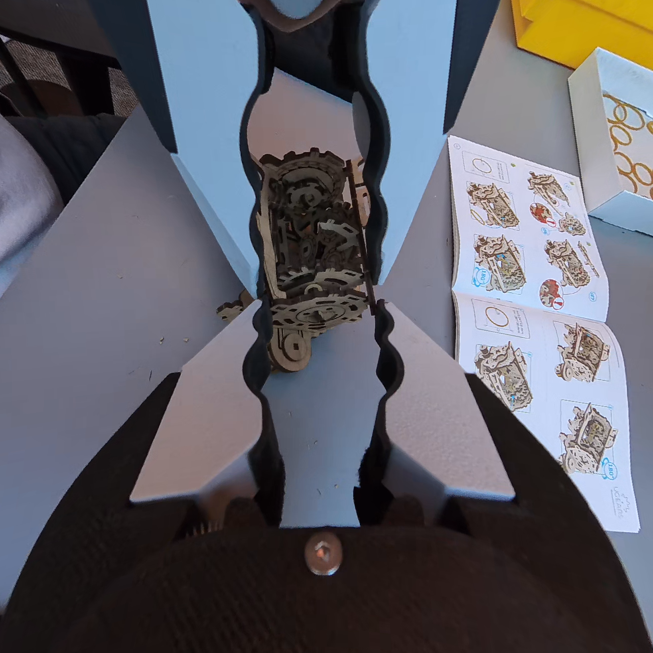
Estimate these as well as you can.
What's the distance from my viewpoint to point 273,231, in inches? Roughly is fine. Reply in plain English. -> Seen from the camera, point 273,231 lies at a depth of 6 in.
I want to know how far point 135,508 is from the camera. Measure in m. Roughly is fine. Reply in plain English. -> Point 135,508 lies at roughly 0.06 m from the camera.
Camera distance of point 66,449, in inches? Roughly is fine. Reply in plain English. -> The camera is separated from point 66,449 by 6 in.
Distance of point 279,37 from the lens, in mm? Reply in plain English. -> In camera coordinates, point 279,37 has a depth of 251 mm.
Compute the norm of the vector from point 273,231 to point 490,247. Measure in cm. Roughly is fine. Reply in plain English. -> As the crow flies, point 273,231 to point 490,247 is 18 cm.
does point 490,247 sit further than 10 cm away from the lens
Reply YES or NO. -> YES
